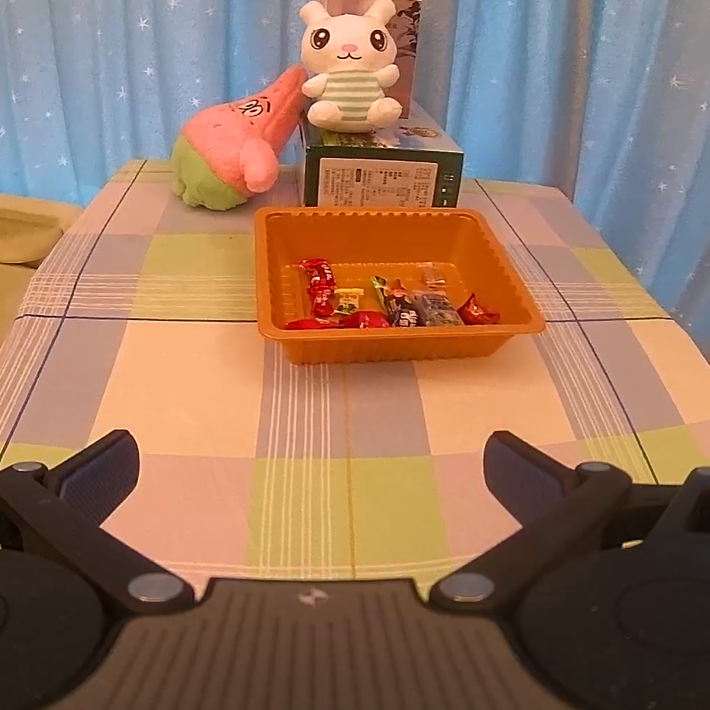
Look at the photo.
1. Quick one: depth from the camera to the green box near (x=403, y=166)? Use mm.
640 millimetres.
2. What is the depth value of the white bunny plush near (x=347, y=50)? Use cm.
59.5 centimetres.
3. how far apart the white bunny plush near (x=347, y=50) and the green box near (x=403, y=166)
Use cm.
16.0 centimetres.
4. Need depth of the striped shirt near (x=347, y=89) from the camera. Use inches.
24.1 inches.
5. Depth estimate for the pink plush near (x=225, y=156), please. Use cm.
67.5 centimetres.
